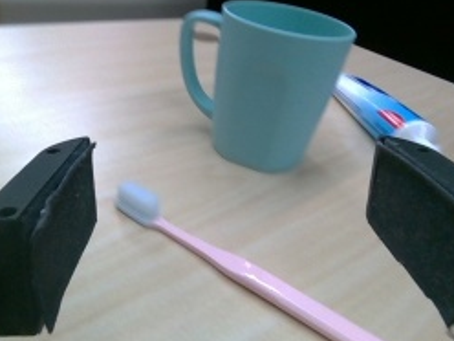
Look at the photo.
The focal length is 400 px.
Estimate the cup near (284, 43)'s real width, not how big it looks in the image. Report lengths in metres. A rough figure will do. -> roughly 0.11m
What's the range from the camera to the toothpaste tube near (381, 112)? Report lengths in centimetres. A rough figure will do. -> 34cm from the camera.
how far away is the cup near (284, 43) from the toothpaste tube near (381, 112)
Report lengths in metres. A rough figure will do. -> That's roughly 0.16m.
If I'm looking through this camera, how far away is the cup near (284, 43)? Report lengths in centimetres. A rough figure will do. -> Somewhere near 23cm.
